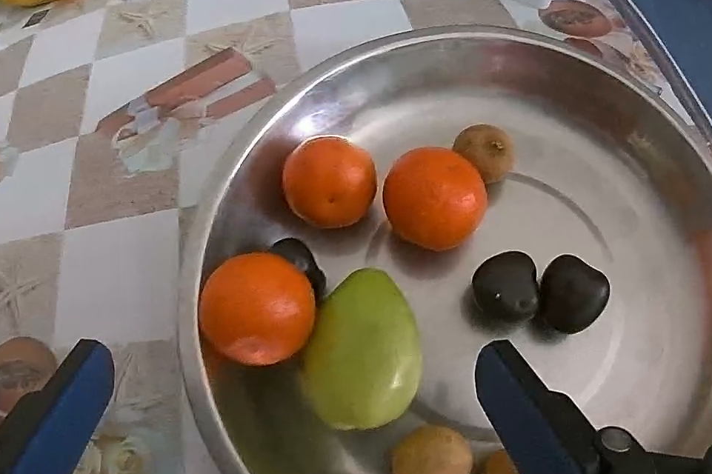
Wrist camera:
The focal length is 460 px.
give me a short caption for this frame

A gripper reaches over a round metal pan holding assorted fruit on a patterned tablecloth.

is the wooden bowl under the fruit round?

It's round, but it's shiny metal rather than wood.

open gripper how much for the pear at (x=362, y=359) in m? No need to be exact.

0.04 meters

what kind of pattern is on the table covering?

It has a checkered pattern of light and tan squares with printed decorations such as starfish.

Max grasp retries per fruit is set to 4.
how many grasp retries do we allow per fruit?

Up to 4 retries are allowed per fruit.

